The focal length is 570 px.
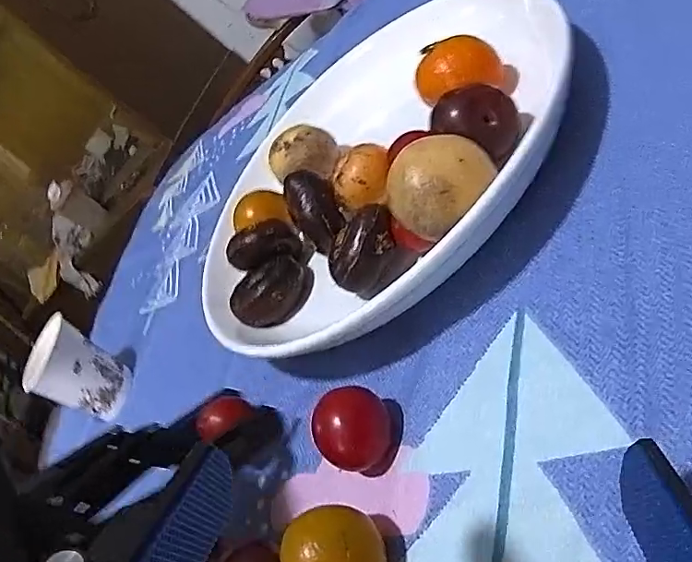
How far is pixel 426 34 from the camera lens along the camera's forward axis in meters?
0.351

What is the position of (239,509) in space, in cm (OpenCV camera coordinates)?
(-5.7, 11.5, 27.0)

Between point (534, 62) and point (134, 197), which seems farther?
point (134, 197)

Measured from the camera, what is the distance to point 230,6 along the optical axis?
1417 mm

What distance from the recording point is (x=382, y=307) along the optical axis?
8.33 inches

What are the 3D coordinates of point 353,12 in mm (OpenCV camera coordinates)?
(1, -273, 536)

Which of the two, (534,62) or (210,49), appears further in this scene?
(210,49)

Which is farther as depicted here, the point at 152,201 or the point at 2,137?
the point at 2,137

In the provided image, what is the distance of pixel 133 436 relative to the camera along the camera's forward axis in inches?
10.41

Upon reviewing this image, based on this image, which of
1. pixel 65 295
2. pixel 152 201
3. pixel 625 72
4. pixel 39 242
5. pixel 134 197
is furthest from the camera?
pixel 39 242

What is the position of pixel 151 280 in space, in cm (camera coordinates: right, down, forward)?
(-20.6, -0.2, 57.7)

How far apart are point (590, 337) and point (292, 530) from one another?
0.123m

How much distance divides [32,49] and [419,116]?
116.3cm

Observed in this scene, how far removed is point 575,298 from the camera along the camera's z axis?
193 mm

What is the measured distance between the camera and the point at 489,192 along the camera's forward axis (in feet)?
0.646

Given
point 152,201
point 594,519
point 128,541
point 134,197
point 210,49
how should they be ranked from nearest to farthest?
point 128,541 < point 594,519 < point 152,201 < point 134,197 < point 210,49

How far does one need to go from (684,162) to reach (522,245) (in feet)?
0.245

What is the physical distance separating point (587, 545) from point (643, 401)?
0.047 meters

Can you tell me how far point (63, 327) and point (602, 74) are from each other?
1.431 feet

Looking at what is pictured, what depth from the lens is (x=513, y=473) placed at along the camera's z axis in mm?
173

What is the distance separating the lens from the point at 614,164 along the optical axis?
0.210 metres

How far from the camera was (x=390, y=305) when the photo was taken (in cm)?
21.1
